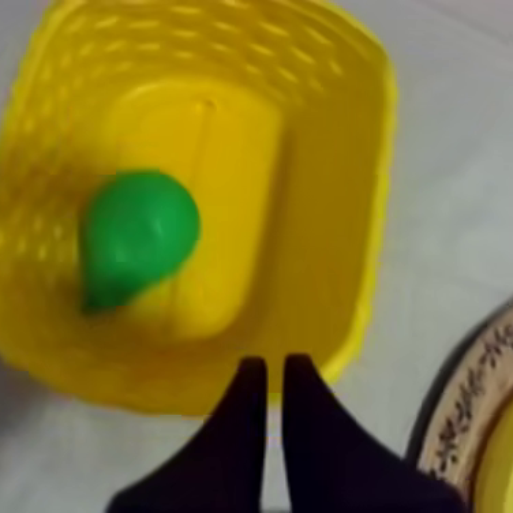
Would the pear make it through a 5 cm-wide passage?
Nope
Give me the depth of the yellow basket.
The yellow basket sits about 26.4 cm away.
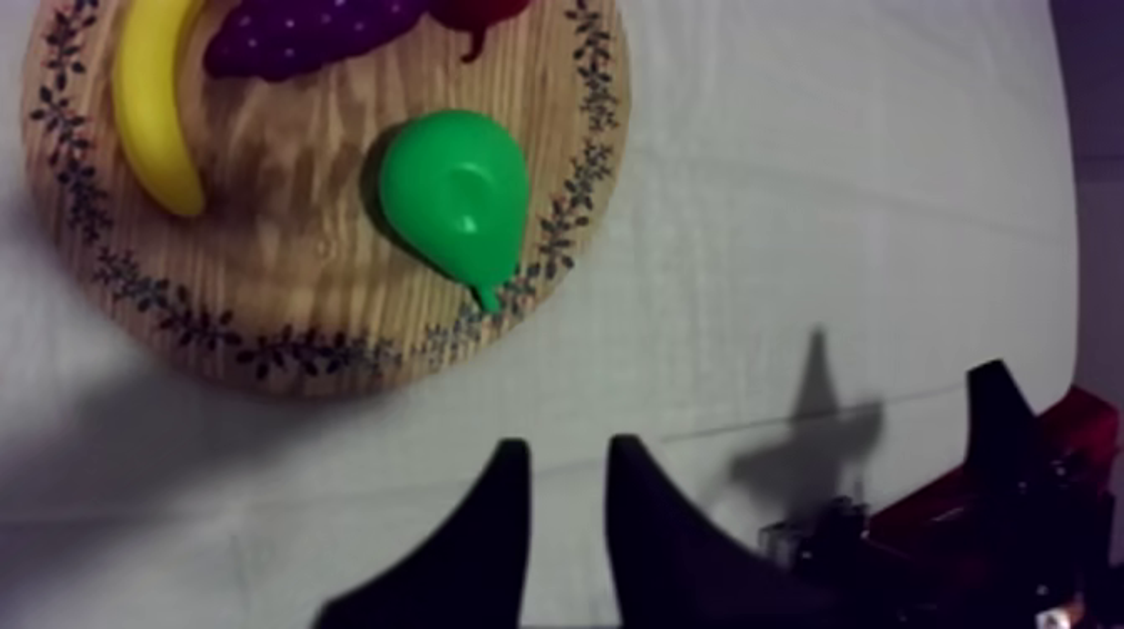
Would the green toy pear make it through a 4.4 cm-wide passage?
Nope
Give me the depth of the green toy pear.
The green toy pear sits about 26.7 cm away.
